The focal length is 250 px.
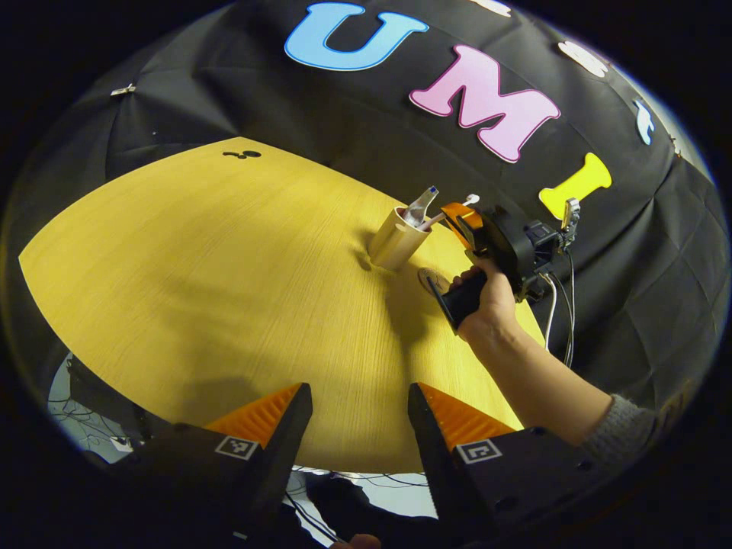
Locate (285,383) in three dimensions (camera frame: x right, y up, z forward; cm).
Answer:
(-7.8, -12.0, 20.7)

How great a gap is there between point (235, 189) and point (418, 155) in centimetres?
46.1

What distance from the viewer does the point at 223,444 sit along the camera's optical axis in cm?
6.1

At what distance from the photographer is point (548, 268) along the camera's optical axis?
23.1 centimetres

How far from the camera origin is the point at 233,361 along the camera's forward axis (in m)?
0.197

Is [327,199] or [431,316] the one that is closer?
[431,316]

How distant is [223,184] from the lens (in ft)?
1.280

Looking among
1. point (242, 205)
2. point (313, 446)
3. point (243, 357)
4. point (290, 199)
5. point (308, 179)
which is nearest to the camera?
point (313, 446)

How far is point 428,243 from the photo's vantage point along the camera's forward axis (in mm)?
595

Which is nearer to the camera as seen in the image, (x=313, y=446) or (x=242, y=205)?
(x=313, y=446)

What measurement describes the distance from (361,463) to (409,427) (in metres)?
0.078

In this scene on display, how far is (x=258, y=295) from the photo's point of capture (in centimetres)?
26.6

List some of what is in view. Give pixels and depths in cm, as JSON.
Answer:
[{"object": "desktop", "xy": [197, 258], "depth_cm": 25.6}, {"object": "toothpaste tube", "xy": [421, 207], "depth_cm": 39.5}, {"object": "tan cup", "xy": [397, 240], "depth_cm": 38.4}]

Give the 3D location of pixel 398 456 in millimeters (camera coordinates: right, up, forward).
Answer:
(35, -218, 188)

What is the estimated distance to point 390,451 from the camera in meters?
0.190

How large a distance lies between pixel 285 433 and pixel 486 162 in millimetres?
732

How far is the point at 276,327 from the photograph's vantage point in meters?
0.248

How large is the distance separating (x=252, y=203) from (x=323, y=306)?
10.14 inches
